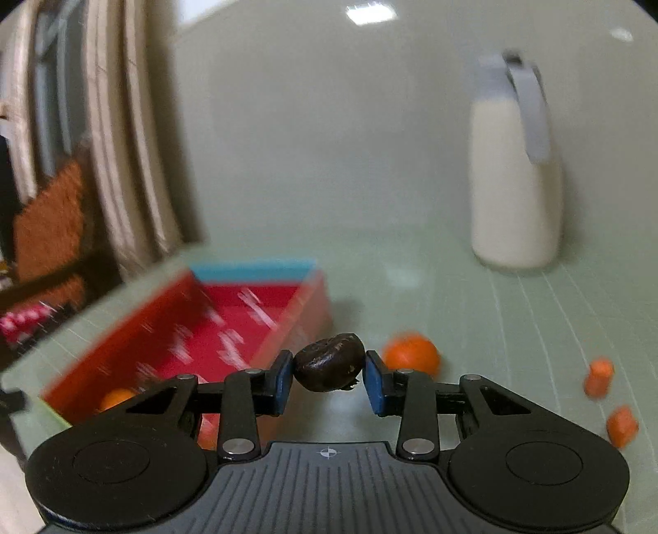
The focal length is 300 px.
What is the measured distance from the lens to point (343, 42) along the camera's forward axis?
410 millimetres

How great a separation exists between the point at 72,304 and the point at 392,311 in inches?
36.99

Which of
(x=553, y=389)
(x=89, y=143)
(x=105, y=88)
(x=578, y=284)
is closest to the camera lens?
(x=553, y=389)

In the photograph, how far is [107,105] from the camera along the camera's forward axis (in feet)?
1.570

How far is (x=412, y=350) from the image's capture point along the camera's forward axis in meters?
0.195

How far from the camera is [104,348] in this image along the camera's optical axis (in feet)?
0.708

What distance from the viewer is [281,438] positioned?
184 millimetres

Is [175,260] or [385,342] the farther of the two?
[175,260]

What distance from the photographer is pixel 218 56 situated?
495mm

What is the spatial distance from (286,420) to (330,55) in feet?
1.780

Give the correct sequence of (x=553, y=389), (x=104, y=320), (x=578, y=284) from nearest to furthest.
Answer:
(x=553, y=389) < (x=578, y=284) < (x=104, y=320)

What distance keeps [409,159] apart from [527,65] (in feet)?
0.859

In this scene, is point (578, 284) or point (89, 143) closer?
point (578, 284)

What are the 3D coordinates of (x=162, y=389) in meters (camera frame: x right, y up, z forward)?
(-0.048, -0.031, 0.076)

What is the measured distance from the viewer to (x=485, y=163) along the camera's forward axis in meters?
0.309

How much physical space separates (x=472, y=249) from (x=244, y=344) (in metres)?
0.321

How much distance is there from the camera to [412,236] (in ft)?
1.634

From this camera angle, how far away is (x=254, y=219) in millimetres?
636

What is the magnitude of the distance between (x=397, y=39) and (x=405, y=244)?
350mm

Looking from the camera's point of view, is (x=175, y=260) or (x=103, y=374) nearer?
(x=103, y=374)

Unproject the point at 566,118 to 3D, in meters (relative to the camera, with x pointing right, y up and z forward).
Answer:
(0.380, 0.262, 0.328)

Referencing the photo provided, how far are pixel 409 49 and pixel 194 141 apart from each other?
49.5cm

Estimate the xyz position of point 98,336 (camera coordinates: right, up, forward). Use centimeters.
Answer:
(-32.0, -7.6, 33.6)
